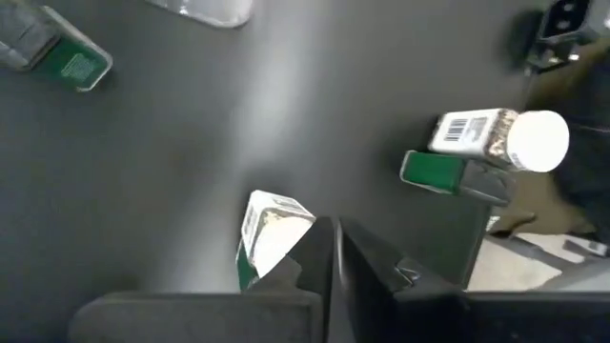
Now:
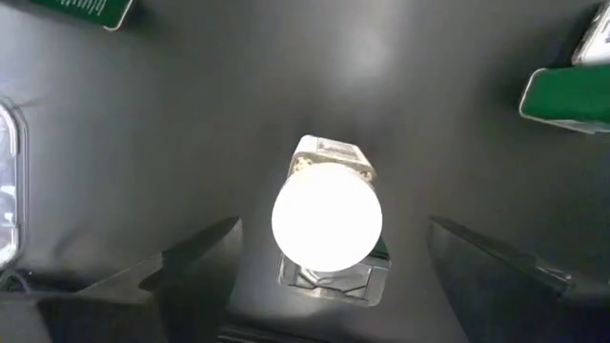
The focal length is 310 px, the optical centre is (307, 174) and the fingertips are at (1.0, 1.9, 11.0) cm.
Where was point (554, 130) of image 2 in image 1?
[420, 189]
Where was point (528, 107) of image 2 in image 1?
[406, 175]
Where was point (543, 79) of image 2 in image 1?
[414, 157]
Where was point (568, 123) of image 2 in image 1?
[428, 186]
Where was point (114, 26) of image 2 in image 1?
[89, 86]
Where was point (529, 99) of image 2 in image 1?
[406, 170]
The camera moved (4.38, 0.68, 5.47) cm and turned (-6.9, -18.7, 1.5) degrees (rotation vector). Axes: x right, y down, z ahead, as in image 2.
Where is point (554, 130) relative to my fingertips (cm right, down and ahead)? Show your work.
In image 1: (420, 189)
Lens distortion: small, but the shift is too small to rely on once the turn is undone
Depth by eye ≈ 21.7 cm
Right of the camera ≈ 17.5 cm
Down from the camera ≈ -3.1 cm
Offset = (right, down, depth) - fingertips = (17.5, -3.1, 21.7) - (1.0, 1.9, 11.0) = (16.5, -5.0, 10.7) cm
Is that point where the fingertips would close? no
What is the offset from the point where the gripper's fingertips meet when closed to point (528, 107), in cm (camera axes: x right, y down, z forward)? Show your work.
In image 1: (406, 175)
Lens distortion: small, but the shift is too small to rely on once the turn is undone
Depth by eye ≈ 20.3 cm
Right of the camera ≈ 14.7 cm
Down from the camera ≈ -4.4 cm
Offset = (right, down, depth) - fingertips = (14.7, -4.4, 20.3) - (1.0, 1.9, 11.0) = (13.7, -6.3, 9.3) cm
Is that point where the fingertips would close? no
